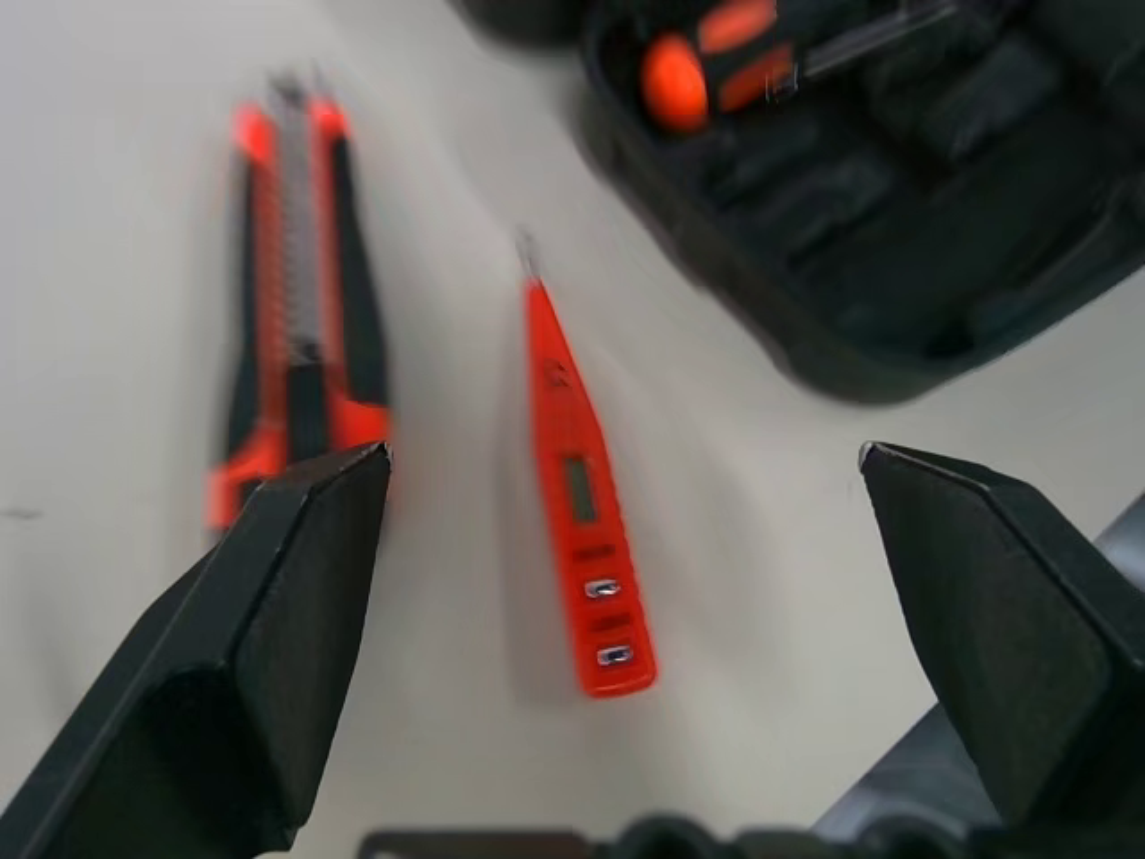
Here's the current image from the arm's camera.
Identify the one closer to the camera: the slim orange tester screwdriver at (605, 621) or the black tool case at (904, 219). In the depth comparison of the slim orange tester screwdriver at (605, 621) and the black tool case at (904, 219), the closer one is the slim orange tester screwdriver.
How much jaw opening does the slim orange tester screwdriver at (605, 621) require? Edge to edge, the slim orange tester screwdriver at (605, 621) spans 1.6 cm.
